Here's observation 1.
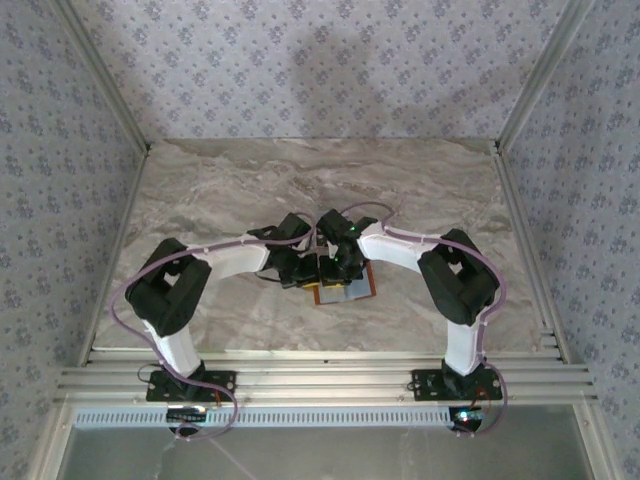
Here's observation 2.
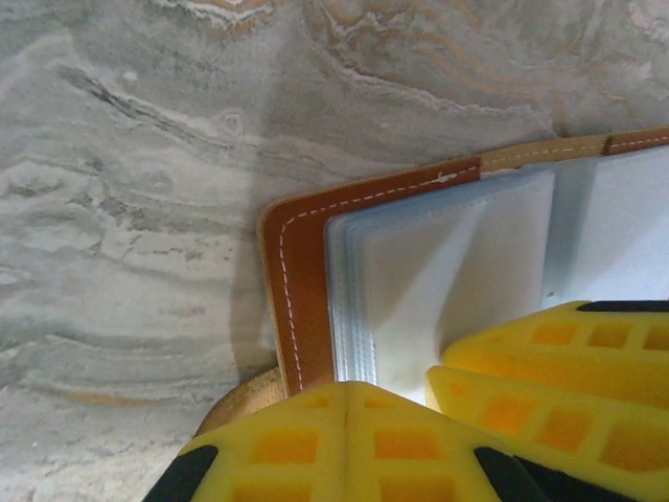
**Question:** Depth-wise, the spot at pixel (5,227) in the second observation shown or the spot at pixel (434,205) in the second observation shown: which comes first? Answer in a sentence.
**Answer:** The nearer one is the spot at pixel (5,227) in the second observation shown.

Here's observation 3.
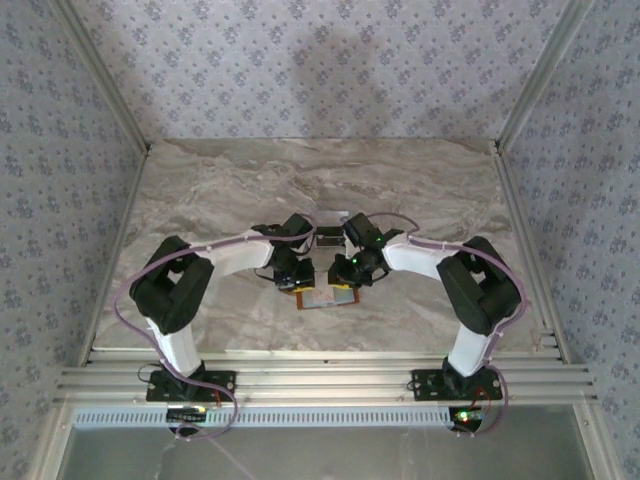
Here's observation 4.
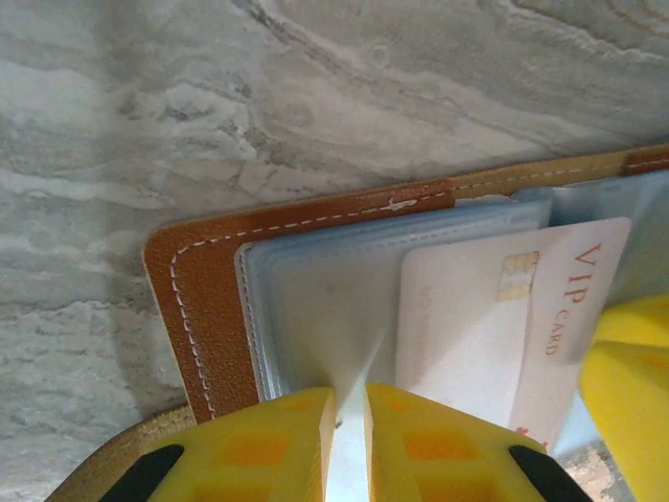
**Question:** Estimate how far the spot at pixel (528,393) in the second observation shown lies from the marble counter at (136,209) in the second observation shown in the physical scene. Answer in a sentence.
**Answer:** I get 8.3 cm.

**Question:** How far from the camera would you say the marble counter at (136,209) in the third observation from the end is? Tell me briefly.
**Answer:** Approximately 7.1 cm.

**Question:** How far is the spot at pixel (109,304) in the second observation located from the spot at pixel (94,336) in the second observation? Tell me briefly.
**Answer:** Roughly 0.7 cm in a straight line.

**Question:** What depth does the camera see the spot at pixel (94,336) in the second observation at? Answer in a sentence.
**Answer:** The spot at pixel (94,336) in the second observation sits about 7.6 cm away.

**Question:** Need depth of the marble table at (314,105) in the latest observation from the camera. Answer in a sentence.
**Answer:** I'd say 6.8 cm.

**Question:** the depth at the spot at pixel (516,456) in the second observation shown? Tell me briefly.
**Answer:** 6.7 cm, roughly.

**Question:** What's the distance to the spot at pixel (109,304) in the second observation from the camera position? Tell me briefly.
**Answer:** Looks like 7.5 cm.

